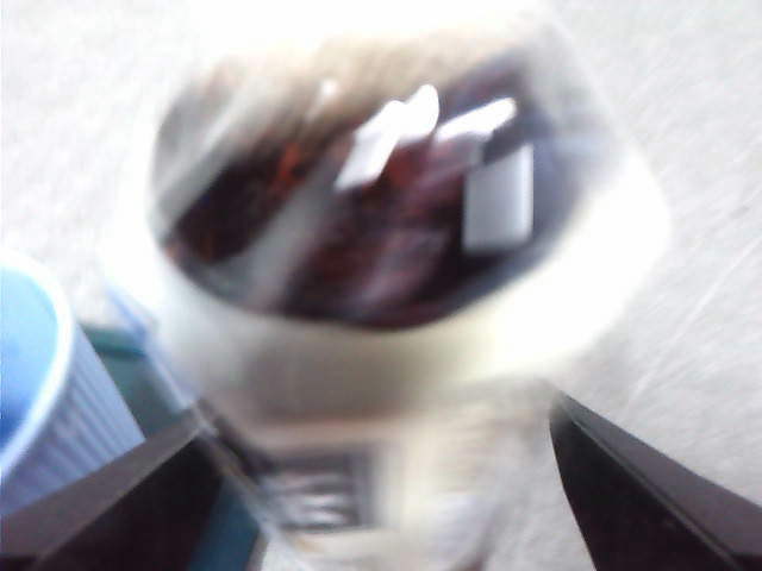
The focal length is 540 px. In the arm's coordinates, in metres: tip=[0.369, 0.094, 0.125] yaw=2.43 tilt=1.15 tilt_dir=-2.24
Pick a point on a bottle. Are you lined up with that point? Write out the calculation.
Bottle: at (394, 237)
Where the gripper would land if it went straight down: (418, 555)
Gap right in the picture ~ -0.007 m
Gap up in the picture ~ 0.155 m
Picture right, in the arm's axes = (cos(yaw), sin(yaw)) = (cos(2.43), sin(2.43)) = (-0.757, 0.653)
Picture up, in the arm's axes = (-sin(yaw), cos(yaw)) = (-0.653, -0.757)
Move = gap right * picture right + gap up * picture up = -0.007 * (-0.757, 0.653) + 0.155 * (-0.653, -0.757) = (-0.096, -0.122) m
New position = tip + move = (0.369, 0.094) + (-0.096, -0.122) = (0.273, -0.028) m
Distance to move = sqrt((-0.096)**2 + (-0.122)**2) = 0.155 m
Lined up (within 0.02 m)? 0.155 >= 0.02, so no
